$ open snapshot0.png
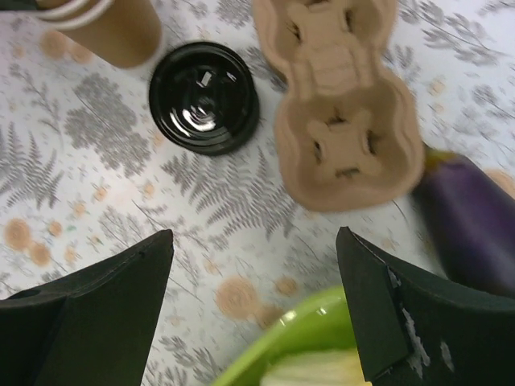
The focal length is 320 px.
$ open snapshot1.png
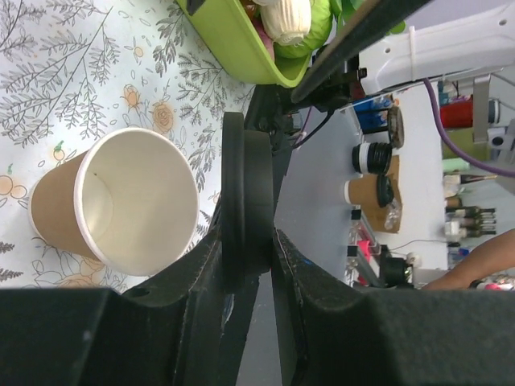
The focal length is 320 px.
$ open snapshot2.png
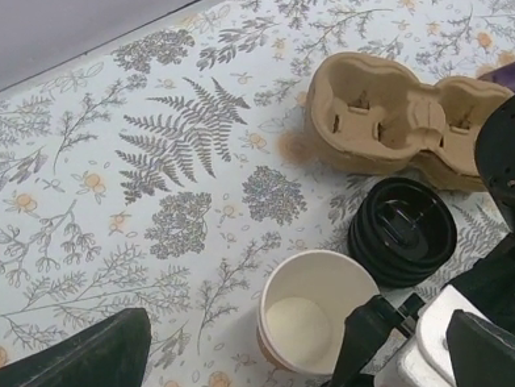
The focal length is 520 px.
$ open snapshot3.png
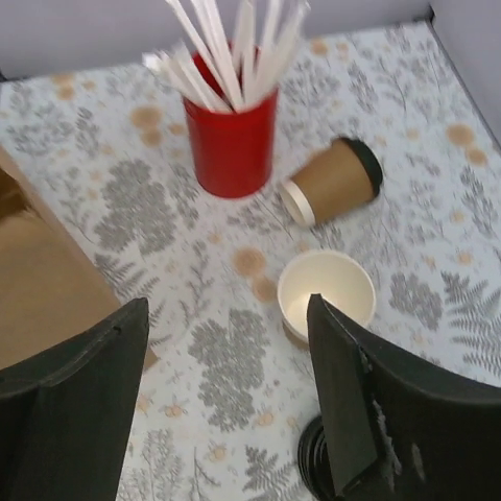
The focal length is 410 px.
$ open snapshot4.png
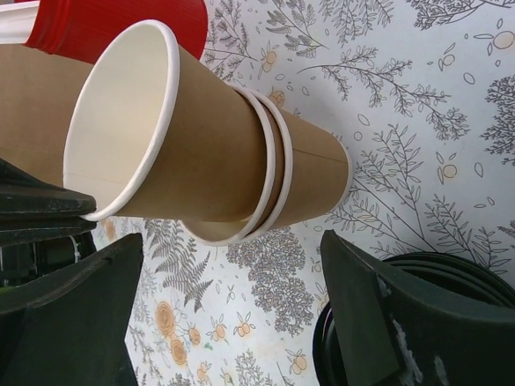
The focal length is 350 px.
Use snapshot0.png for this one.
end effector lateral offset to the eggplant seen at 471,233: Right by 15.8 centimeters
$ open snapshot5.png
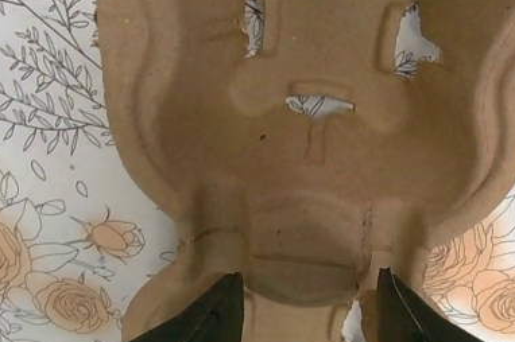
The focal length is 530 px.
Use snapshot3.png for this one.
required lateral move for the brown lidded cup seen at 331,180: Right
